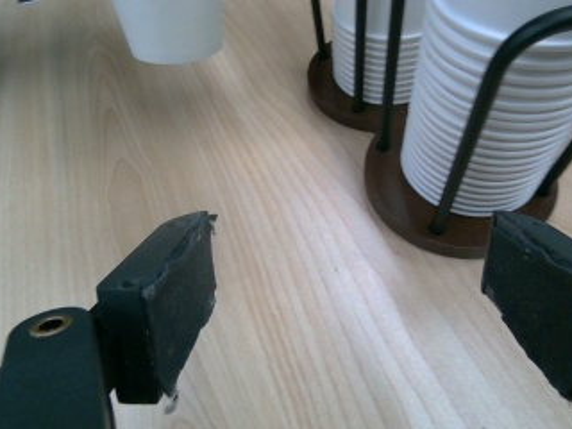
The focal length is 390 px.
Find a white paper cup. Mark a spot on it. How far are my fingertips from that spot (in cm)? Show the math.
Where the fingertips would meet: at (347, 243), depth: about 11.2 cm
White paper cup: at (172, 27), depth: about 20.0 cm
Ahead = object depth - fingertip depth = 20.0 - 11.2 = 8.8 cm
Right of the fingertips: about -8.4 cm
Down from the fingertips: about -10.6 cm
Distance = sqrt(ahead^2 + right^2 + down^2) = sqrt(8.8^2 + (-8.4)^2 + (-10.6)^2) = 16.1 cm
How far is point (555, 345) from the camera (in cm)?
7.6
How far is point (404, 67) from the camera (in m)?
0.231
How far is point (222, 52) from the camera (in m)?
0.325
